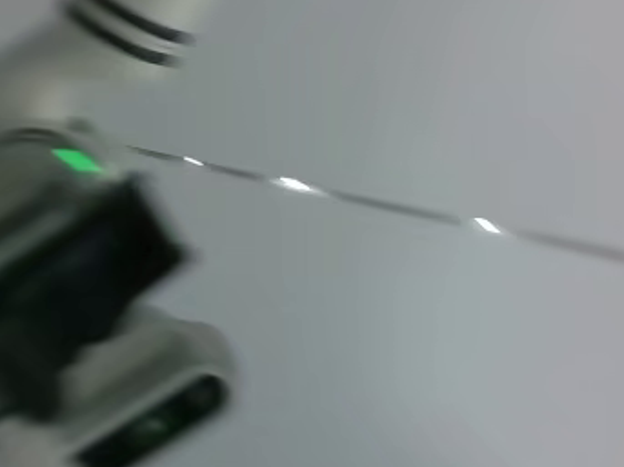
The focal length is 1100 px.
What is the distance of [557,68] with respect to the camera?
2.927 feet

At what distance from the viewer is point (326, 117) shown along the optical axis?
0.843 m

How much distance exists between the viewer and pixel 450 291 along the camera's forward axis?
0.930m

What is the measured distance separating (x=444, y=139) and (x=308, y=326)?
18.5 centimetres

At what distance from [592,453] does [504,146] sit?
1.054ft

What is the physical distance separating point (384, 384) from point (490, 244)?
14.7cm

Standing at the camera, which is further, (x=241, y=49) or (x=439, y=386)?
(x=439, y=386)

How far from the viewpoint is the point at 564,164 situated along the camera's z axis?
925 mm

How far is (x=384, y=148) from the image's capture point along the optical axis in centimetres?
86.7

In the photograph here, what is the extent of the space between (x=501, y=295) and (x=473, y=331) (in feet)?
0.126

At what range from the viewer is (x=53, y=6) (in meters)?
0.751

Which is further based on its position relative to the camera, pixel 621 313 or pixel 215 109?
pixel 621 313

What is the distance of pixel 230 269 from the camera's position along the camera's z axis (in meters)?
0.858

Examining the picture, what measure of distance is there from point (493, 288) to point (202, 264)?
25.6 centimetres

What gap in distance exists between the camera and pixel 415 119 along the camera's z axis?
868 mm

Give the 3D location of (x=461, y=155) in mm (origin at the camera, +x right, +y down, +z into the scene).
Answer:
(119, -62, 891)

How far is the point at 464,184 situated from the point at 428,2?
5.96 inches

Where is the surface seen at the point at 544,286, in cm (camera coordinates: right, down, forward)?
(19.8, 4.5, 95.9)

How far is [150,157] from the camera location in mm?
807

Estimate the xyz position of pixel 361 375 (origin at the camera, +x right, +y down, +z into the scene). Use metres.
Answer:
(0.041, 0.119, 0.928)
